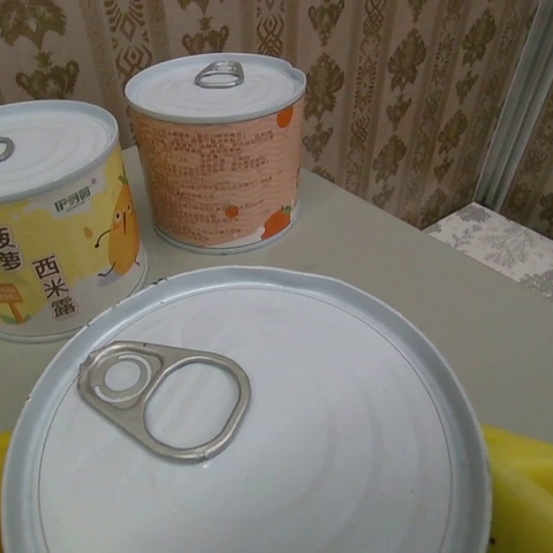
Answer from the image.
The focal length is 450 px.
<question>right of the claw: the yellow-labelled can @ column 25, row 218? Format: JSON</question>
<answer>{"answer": false}</answer>
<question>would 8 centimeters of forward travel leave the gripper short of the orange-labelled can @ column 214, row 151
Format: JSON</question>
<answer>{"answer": true}</answer>
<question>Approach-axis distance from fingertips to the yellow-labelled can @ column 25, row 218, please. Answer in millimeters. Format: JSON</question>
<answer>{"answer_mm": 58}</answer>
